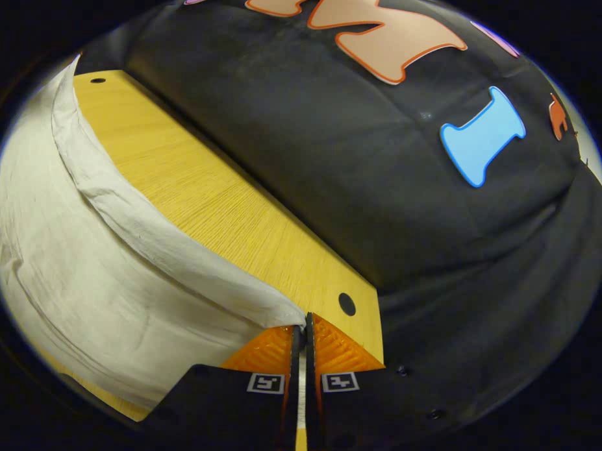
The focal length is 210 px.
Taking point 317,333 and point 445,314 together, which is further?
point 445,314

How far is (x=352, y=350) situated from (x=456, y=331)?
25.33 inches

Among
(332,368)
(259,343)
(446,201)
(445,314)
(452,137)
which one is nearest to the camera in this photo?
(332,368)

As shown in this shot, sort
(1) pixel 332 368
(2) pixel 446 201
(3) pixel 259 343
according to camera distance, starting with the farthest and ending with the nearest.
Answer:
(2) pixel 446 201 > (3) pixel 259 343 > (1) pixel 332 368

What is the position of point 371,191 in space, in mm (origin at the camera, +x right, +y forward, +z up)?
(149, 417, 83)

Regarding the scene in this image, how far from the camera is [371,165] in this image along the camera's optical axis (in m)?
0.385

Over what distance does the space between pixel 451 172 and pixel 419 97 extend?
0.200m

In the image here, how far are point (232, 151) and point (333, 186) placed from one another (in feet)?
0.749

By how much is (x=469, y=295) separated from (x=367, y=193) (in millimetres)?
565

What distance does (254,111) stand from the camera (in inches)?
13.60

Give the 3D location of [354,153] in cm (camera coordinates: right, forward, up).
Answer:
(10.4, 37.6, 16.0)

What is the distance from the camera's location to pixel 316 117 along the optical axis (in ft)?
1.133

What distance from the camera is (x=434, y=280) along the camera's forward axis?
1.866 ft

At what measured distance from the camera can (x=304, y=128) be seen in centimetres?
36.2

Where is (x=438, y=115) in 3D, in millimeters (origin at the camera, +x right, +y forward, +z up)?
(278, 295, 255)

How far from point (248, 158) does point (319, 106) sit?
0.185 metres

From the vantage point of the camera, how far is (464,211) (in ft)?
1.355

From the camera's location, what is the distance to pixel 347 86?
296mm

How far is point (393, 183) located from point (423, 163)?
0.287 feet

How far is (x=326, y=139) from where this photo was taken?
368mm

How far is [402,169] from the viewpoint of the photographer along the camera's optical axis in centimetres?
38.0

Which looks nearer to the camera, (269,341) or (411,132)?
(269,341)

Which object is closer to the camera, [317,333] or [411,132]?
[317,333]
